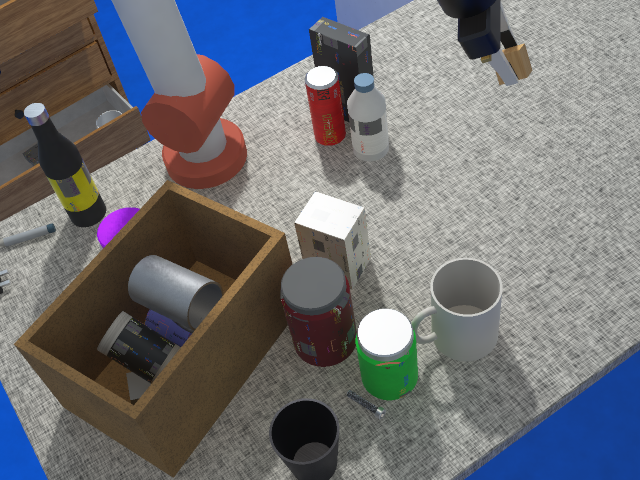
Give me the range from the camera to the bolt seen at (367, 404). Give it in centimeters.
Answer: About 109.9 cm.
does the camera sit more than 55 cm from the spot at pixel (168, 230)
Answer: Yes.
distance camera the bottle seen at (137, 347)
Give it in centimeters.
Answer: Estimated at 106.2 cm.
Which sits closer to the camera, the cup seen at (306, 438) or the marker seen at (28, 235), in this frame?
Answer: Pretty sure it's the cup.
between the spot at pixel (314, 331) and the spot at pixel (18, 199) which is further from camera
Answer: The more distant is the spot at pixel (18, 199).
Which is farther from the spot the photo was taken from, the spot at pixel (162, 260) or the spot at pixel (556, 151)?
Answer: The spot at pixel (556, 151), by depth.
